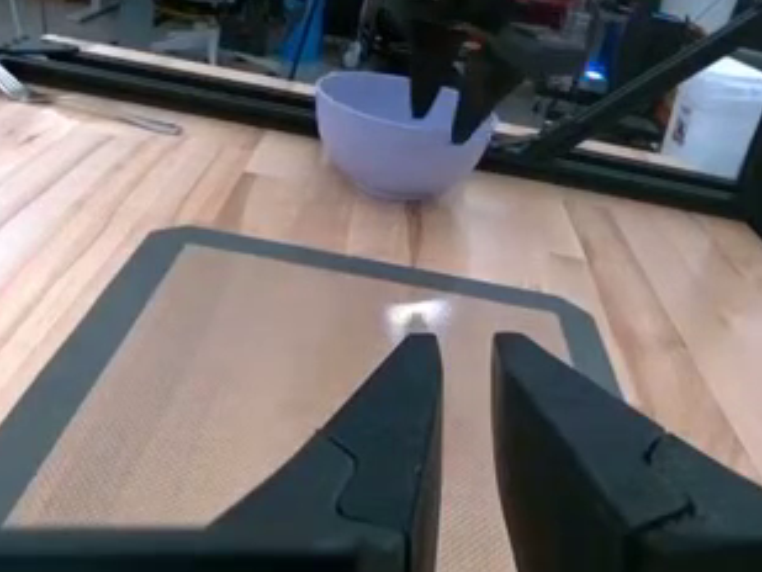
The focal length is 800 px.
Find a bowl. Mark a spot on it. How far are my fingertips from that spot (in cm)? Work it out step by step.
Where the fingertips would meet: pixel (473, 376), depth ~ 11.0 cm
Bowl: pixel (395, 154), depth ~ 61.1 cm
Ahead = object depth - fingertip depth = 61.1 - 11.0 = 50.1 cm
Right of the fingertips ~ -1.2 cm
Down from the fingertips ~ -8.2 cm
Straight-line distance = sqrt(ahead**2 + right**2 + down**2) = sqrt(50.1**2 + (-1.2)**2 + (-8.2)**2) = 50.8 cm
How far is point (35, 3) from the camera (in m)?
3.425
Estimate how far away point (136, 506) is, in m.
0.311
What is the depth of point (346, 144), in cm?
62.2
